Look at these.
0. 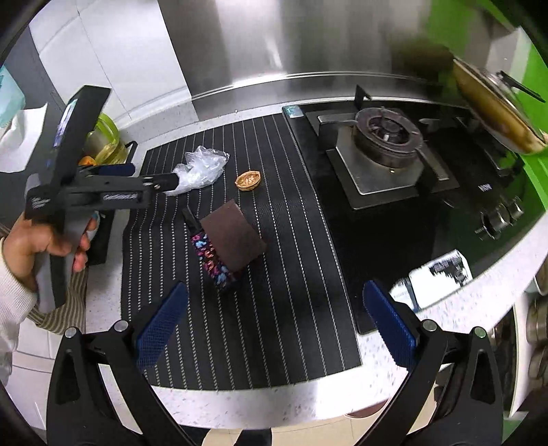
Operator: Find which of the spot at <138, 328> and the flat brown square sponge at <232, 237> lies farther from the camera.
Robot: flat brown square sponge at <232, 237>
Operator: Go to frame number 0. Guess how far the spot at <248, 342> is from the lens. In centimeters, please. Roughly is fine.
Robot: 20
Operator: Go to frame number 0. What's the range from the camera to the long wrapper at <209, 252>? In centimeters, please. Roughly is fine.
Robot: 23
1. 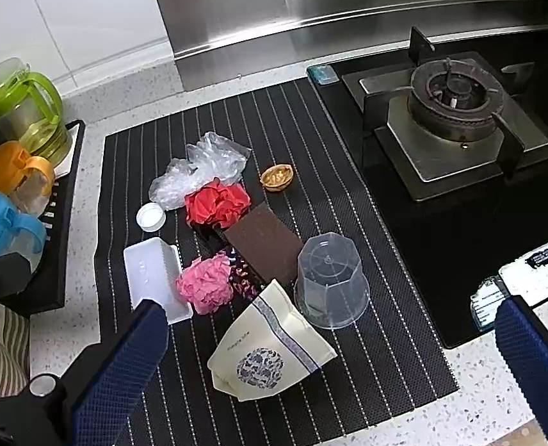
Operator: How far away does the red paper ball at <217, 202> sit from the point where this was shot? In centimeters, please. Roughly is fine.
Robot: 38
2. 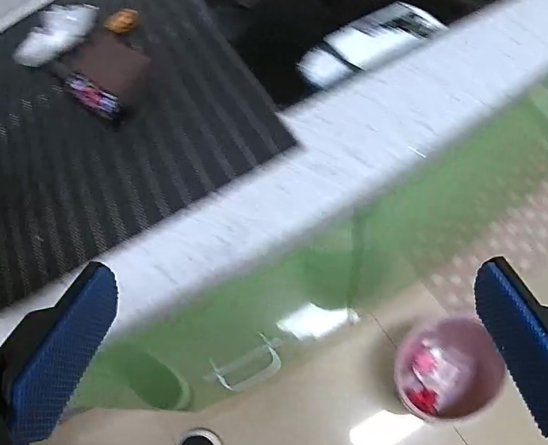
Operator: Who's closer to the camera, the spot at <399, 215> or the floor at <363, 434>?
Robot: spot at <399, 215>
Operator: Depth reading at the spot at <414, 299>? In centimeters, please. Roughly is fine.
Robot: 104
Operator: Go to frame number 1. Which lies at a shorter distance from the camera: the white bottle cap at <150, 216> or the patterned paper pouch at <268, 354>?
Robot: patterned paper pouch
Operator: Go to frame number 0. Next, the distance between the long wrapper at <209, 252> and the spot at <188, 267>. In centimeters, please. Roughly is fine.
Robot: 5
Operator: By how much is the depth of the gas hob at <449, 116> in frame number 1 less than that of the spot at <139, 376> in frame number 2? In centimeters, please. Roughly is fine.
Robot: 8
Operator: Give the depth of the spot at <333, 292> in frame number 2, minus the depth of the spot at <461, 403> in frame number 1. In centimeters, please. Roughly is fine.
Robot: 32
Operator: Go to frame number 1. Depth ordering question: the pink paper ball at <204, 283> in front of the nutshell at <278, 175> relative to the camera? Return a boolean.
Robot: True
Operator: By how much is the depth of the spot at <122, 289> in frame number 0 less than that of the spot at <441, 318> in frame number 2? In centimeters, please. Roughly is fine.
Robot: 50
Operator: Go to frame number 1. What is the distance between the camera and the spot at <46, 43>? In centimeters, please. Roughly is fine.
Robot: 44
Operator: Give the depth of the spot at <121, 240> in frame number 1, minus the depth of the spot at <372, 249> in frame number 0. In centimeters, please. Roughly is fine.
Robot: 19
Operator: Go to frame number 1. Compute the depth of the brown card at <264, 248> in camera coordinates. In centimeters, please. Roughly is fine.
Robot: 36
